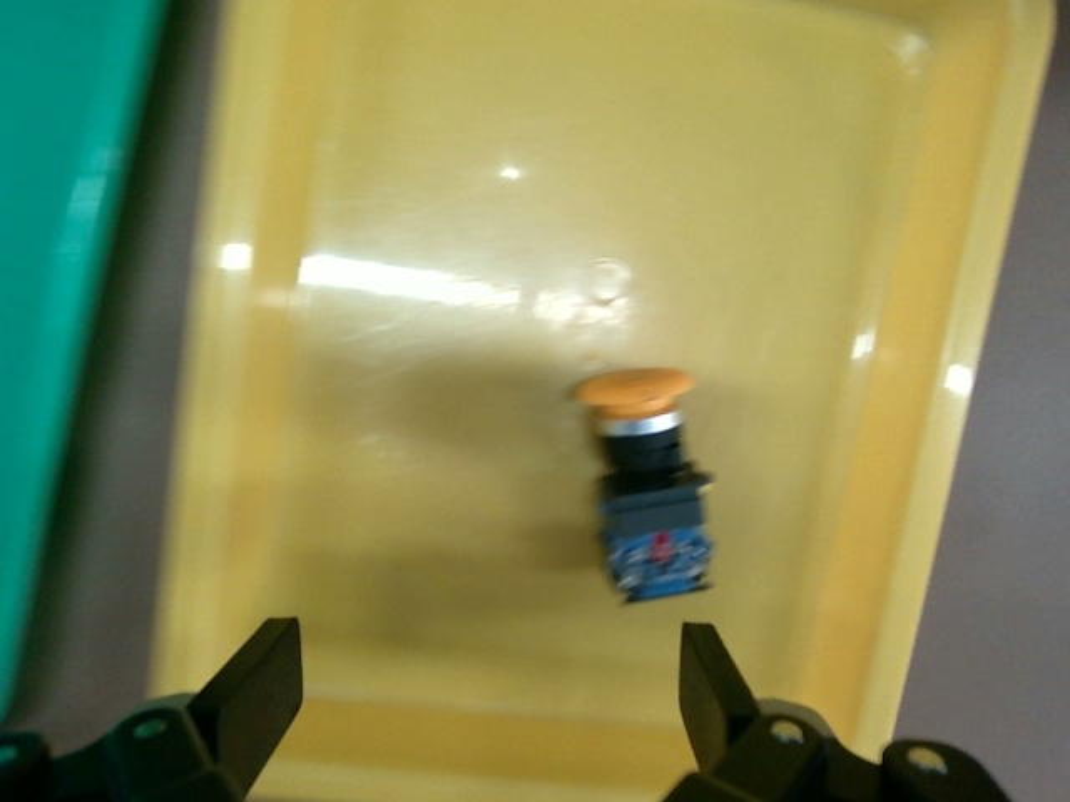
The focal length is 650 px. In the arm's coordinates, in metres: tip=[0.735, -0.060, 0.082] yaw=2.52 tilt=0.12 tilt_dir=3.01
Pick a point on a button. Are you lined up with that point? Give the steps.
Button: at (644, 485)
Where the gripper would land: (486, 546)
Offset right in the image ~ 0.055 m
Offset up in the image ~ 0.026 m
Image right, in the arm's axes = (cos(yaw), sin(yaw)) = (cos(2.52), sin(2.52)) = (-0.813, 0.582)
Image up, in the arm's axes = (-sin(yaw), cos(yaw)) = (-0.582, -0.813)
Move = offset right * image right + offset up * image up = 0.055 * (-0.813, 0.582) + 0.026 * (-0.582, -0.813) = (-0.060, 0.011) m
New position = tip + move = (0.735, -0.060) + (-0.060, 0.011) = (0.675, -0.049) m
Distance to move = sqrt((-0.060)**2 + 0.011**2) = 0.061 m
Lined up (within 0.02 m)? 0.061 >= 0.02, so no
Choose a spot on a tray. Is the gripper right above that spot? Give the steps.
Tray: at (418, 201)
Where the gripper would land: (486, 546)
Offset right in the image ~ -0.022 m
Offset up in the image ~ 0.128 m
Image right, in the arm's axes = (cos(yaw), sin(yaw)) = (cos(2.52), sin(2.52)) = (-0.813, 0.582)
Image up, in the arm's axes = (-sin(yaw), cos(yaw)) = (-0.582, -0.813)
Move = offset right * image right + offset up * image up = -0.022 * (-0.813, 0.582) + 0.128 * (-0.582, -0.813) = (-0.057, -0.117) m
New position = tip + move = (0.735, -0.060) + (-0.057, -0.117) = (0.678, -0.177) m
Distance to move = sqrt((-0.057)**2 + (-0.117)**2) = 0.130 m
Lined up (within 0.02 m)? 0.130 >= 0.02, so no
